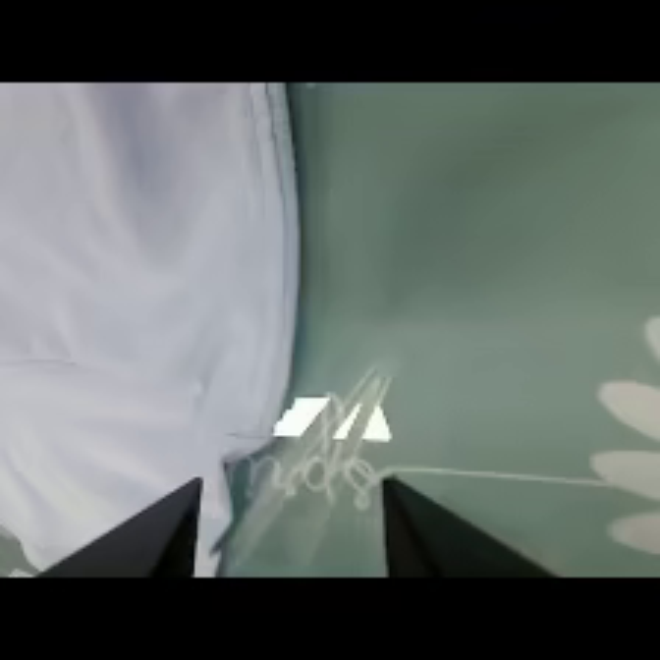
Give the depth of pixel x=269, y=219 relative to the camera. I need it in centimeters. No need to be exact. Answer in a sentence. From the viewpoint of this photo, pixel x=269, y=219 is 20 centimeters away.
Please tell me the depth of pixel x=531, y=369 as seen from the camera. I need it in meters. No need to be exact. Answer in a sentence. Pixel x=531, y=369 sits 0.18 meters from the camera.
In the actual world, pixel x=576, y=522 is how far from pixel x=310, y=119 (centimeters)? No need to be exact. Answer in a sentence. Pixel x=310, y=119 lies at a distance from pixel x=576, y=522 of about 14 centimeters.
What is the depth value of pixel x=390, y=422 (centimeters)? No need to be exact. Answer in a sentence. In camera coordinates, pixel x=390, y=422 has a depth of 22 centimeters.
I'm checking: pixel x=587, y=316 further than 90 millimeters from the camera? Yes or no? yes
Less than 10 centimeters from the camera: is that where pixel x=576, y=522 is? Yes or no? no
